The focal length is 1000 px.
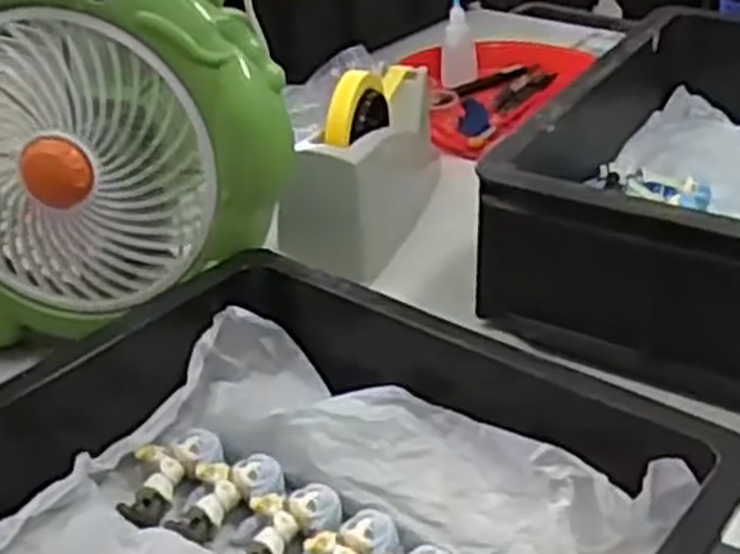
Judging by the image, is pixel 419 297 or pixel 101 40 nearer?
pixel 101 40

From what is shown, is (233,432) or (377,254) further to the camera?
(377,254)

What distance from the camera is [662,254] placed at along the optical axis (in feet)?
1.881

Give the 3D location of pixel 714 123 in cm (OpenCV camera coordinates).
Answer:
(30.4, -13.6, 86.7)

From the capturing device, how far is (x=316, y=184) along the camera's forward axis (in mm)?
696

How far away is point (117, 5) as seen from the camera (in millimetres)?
525

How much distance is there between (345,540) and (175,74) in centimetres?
26.4

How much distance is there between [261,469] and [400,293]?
0.709 ft

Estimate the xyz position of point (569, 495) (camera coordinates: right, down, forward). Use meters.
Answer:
(0.090, 0.099, 0.447)

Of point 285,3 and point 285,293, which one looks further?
point 285,3

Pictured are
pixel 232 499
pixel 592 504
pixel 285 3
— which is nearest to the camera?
pixel 592 504

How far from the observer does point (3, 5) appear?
1.743 ft

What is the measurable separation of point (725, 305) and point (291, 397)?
25.3cm

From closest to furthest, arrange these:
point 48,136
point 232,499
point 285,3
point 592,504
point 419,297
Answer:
point 592,504
point 232,499
point 48,136
point 419,297
point 285,3

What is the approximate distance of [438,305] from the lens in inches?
26.98

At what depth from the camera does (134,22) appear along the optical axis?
53.0cm

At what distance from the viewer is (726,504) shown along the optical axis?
40.0 cm

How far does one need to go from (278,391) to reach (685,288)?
0.242m

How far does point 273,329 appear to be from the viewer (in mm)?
566

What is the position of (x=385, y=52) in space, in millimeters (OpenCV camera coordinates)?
(16, -226, 1003)

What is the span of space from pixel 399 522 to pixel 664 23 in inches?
21.68

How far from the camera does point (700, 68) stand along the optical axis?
2.833 ft

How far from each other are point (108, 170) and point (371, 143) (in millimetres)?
210
